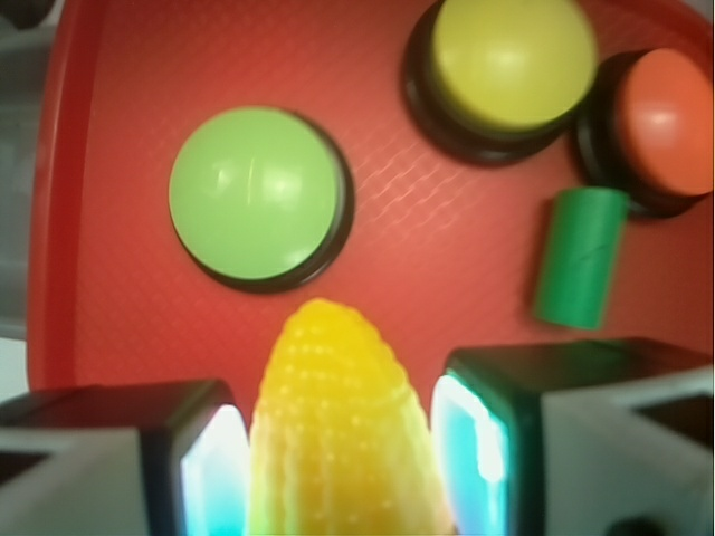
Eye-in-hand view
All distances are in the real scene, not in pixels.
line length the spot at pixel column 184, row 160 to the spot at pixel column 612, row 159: 7.4 inches
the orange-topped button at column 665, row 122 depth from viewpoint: 5.7 inches
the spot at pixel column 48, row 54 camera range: 7.2 inches
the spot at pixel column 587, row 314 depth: 6.1 inches
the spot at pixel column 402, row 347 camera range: 7.1 inches
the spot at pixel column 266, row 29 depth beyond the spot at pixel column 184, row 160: 1.1 inches
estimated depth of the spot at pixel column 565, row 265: 6.2 inches
